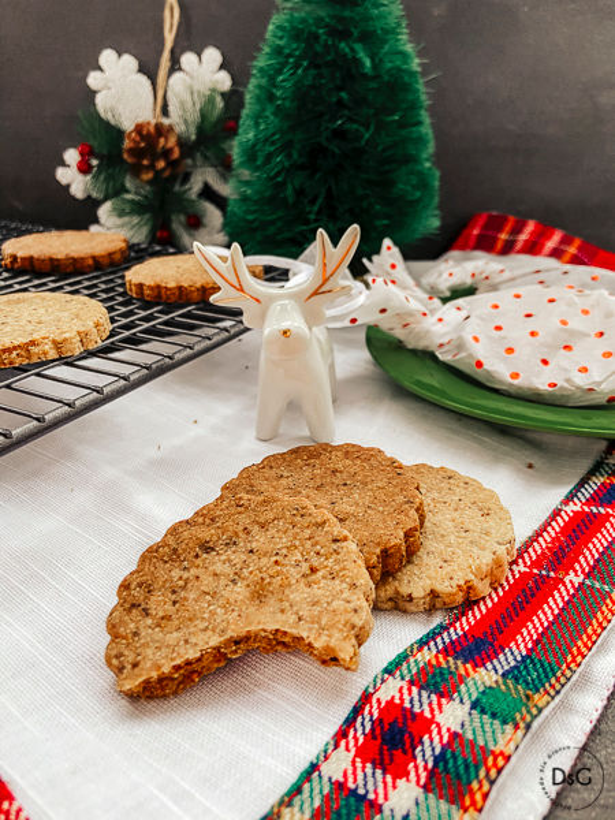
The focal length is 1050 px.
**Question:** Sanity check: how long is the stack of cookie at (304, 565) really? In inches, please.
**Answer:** 4.6 inches.

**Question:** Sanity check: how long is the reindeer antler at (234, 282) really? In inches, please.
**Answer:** 1.4 inches.

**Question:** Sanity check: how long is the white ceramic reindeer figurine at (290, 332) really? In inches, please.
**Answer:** 2.9 inches.

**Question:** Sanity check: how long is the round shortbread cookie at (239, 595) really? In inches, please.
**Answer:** 2.8 inches.

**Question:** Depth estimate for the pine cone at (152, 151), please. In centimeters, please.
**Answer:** 52.1 centimeters.

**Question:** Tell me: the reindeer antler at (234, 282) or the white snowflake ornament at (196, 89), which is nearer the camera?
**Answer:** The reindeer antler.

